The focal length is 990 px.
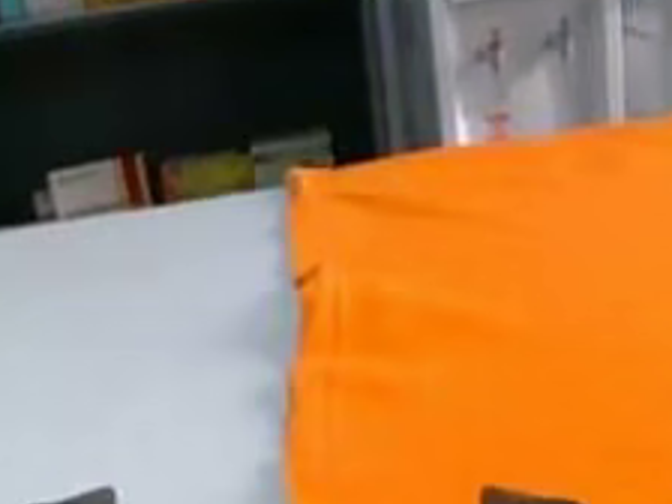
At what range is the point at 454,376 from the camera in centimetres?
35.9

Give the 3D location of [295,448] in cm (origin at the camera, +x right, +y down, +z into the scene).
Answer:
(-1.4, 6.5, 32.3)

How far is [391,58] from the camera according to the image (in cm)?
167.8

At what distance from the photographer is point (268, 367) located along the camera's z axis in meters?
0.387

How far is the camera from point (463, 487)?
0.970 feet

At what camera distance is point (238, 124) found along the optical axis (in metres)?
1.884

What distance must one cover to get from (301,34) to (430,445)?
1591 mm

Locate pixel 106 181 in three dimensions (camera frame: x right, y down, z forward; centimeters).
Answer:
(-42.8, -13.0, 180.1)

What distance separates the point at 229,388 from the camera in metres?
0.374

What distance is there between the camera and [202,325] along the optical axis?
43.5 cm

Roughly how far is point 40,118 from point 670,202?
5.069 ft

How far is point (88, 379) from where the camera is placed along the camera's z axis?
0.399 meters

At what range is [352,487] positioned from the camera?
11.92 inches

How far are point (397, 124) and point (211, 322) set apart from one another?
1322 mm

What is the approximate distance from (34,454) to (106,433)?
27 millimetres

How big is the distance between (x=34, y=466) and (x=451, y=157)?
1.149ft

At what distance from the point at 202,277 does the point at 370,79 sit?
51.94 inches

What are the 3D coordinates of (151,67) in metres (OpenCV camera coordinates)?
(-0.349, -0.344, 1.834)
